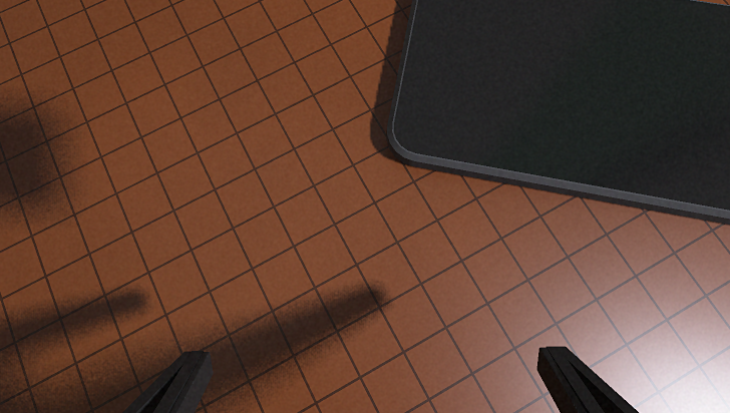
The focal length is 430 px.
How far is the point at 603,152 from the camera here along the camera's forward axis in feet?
0.425

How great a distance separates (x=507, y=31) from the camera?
5.47 inches

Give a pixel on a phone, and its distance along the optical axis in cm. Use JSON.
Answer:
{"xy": [594, 93], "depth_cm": 13.4}

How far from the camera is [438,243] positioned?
0.132m

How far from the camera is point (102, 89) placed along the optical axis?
5.71 inches

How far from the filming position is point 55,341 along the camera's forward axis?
4.98 inches

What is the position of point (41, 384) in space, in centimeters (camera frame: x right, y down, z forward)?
(-9.3, 5.1, 12.4)

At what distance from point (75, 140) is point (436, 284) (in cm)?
12.5

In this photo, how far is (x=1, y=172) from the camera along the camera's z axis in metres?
0.139

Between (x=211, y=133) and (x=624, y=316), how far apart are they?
13.8 cm

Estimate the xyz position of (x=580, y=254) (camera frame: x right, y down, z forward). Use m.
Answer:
(0.064, 0.014, 0.131)

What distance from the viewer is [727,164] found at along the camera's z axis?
12.8cm

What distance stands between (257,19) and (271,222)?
0.240ft

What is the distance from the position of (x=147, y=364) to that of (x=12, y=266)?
0.175 ft

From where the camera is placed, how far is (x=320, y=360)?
0.410ft
